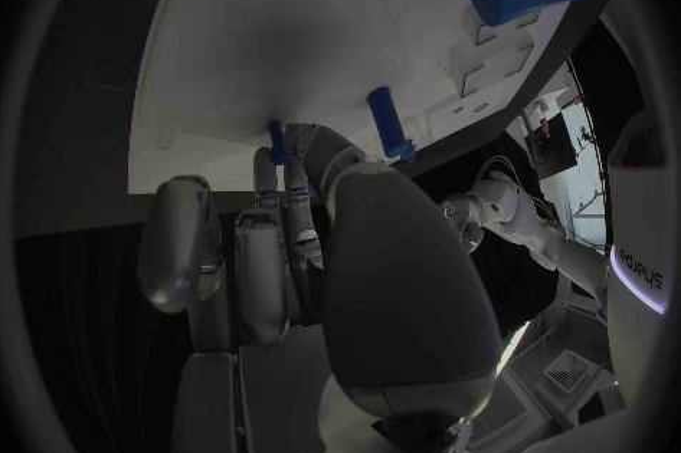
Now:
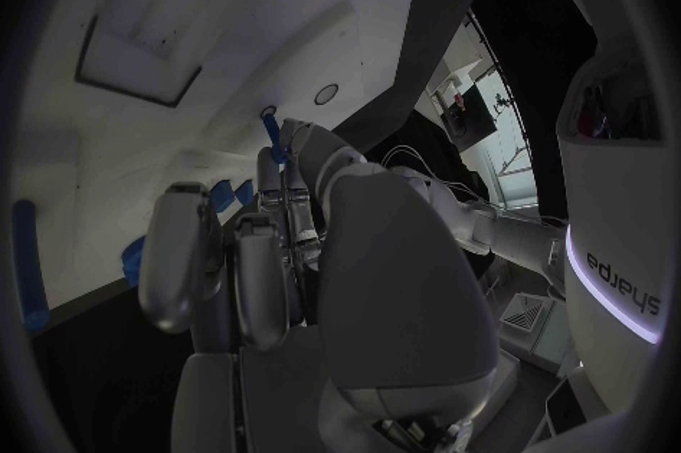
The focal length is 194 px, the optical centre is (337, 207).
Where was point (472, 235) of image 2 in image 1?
[544, 248]
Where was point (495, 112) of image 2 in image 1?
[579, 146]
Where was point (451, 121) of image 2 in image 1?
[534, 145]
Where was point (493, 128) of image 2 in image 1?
[574, 162]
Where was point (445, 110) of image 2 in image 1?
[530, 132]
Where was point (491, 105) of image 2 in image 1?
[575, 138]
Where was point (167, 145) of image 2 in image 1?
[417, 108]
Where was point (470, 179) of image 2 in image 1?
[545, 208]
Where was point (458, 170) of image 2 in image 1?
[535, 196]
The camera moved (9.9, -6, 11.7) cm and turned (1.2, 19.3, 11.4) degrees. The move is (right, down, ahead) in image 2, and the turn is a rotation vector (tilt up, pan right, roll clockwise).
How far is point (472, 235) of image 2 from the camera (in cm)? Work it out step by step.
Match in image 1: (544, 248)
Lens distortion: too large to triangulate
Estimated depth ~ 42.8 cm
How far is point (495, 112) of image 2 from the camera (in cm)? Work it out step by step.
Match in image 1: (579, 146)
Lens distortion: too large to triangulate
Estimated depth ~ 212.0 cm
